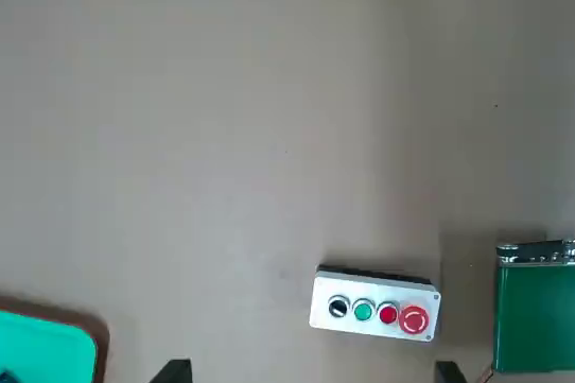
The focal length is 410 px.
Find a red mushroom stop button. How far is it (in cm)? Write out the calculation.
Position in the image: (413, 320)
Edge pixels: (399, 319), (428, 319)
Apparent size = 428 - 399 = 29 px
True size: about 3.7 cm
Depth = focal length * true size / apparent size = 410 * 3.7 / 29 = 52.3 cm
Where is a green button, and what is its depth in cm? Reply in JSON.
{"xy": [363, 312], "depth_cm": 54.1}
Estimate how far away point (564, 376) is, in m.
0.641
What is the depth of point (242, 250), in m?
0.604
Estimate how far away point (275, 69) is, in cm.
56.2
